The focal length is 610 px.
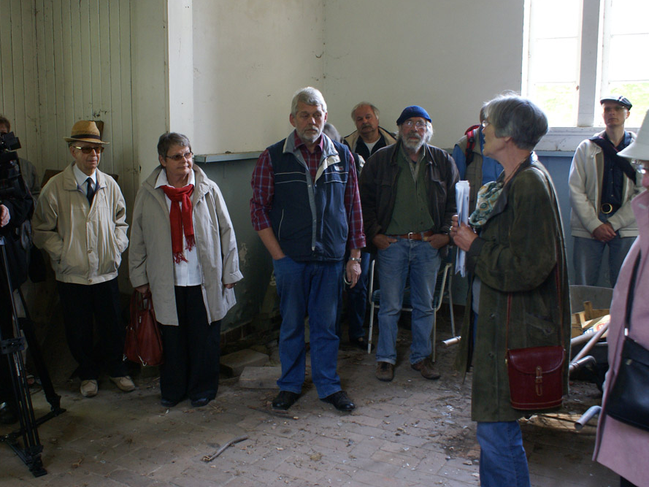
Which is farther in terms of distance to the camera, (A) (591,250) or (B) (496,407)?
(A) (591,250)

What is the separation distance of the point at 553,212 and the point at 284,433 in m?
2.11

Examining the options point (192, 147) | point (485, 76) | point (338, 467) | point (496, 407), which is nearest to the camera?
point (496, 407)

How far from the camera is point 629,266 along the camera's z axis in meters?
1.86

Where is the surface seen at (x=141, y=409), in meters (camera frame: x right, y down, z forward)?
(-1.18, 1.07, 3.91)

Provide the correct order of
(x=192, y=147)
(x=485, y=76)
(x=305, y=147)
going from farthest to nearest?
(x=485, y=76) → (x=192, y=147) → (x=305, y=147)

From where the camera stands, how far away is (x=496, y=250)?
2307 millimetres

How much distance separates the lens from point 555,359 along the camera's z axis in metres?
2.24

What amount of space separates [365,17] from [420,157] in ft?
7.54

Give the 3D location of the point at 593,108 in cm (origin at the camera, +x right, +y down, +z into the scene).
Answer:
(230, -116, 529)

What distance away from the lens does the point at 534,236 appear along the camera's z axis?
2215 mm

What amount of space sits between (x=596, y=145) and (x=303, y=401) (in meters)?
2.92

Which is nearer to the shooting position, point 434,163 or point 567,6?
point 434,163

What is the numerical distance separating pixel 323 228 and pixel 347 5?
327 centimetres

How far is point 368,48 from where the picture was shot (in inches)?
237

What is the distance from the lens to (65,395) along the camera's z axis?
13.5 ft

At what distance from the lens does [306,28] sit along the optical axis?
5956 millimetres

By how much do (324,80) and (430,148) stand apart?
2.23 m

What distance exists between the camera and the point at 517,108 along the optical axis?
2279 millimetres

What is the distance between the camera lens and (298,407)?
394 cm

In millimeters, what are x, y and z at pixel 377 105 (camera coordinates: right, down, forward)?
(518, -1363, 6032)

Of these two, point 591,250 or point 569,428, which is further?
point 591,250

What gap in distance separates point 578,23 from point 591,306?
2651 mm
